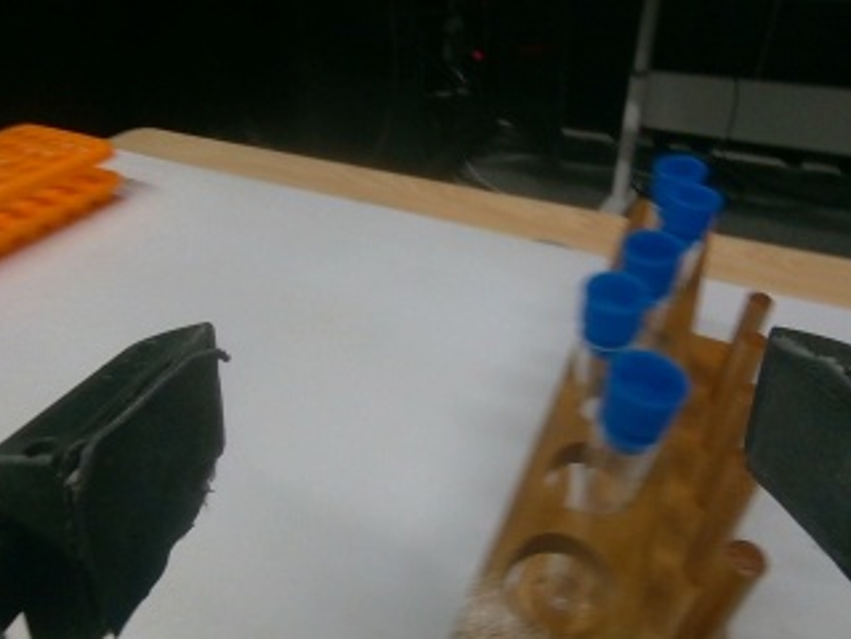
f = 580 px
the blue cap at <647, 382> aperture needed	0.6 in
